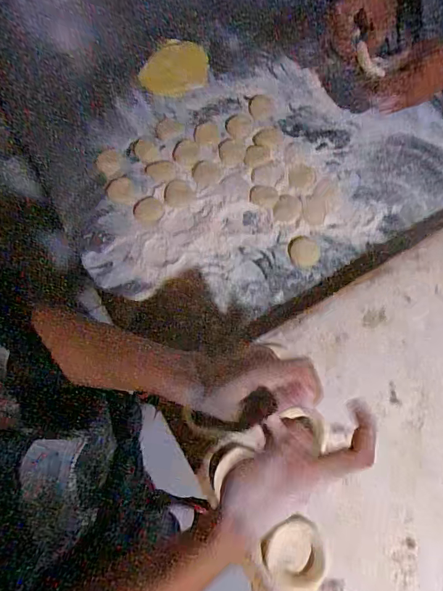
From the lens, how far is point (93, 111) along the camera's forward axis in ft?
2.27

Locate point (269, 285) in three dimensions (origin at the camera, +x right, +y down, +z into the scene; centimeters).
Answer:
(6.8, -1.5, 58.2)

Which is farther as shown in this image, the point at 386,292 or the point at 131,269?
the point at 131,269

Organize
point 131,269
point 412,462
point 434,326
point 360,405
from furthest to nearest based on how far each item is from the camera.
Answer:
point 131,269, point 434,326, point 412,462, point 360,405

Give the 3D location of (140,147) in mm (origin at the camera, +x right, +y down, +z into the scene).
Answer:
(-137, -252, 690)

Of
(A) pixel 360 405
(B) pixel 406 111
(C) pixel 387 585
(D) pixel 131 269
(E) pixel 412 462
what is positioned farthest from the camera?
(B) pixel 406 111

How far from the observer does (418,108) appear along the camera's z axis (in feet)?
2.20

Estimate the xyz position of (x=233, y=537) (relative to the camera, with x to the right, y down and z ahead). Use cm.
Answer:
(1.2, 24.8, 41.6)

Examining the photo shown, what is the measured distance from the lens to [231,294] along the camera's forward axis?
582 mm

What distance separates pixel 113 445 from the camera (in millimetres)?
447

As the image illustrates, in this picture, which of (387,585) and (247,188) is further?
(247,188)

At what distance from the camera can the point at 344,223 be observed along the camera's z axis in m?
0.61

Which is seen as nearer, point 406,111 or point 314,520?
point 314,520

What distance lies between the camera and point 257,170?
0.64m

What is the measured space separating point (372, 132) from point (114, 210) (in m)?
0.43

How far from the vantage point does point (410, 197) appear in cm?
63.1

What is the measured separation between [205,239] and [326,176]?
0.712 feet

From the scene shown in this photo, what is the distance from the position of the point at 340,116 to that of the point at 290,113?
0.285 ft

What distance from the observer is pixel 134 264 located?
59.3 cm

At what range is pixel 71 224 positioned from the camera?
0.62m

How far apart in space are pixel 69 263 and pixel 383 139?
0.53m

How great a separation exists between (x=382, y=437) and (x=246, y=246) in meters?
0.31

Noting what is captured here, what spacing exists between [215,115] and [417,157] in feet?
1.10
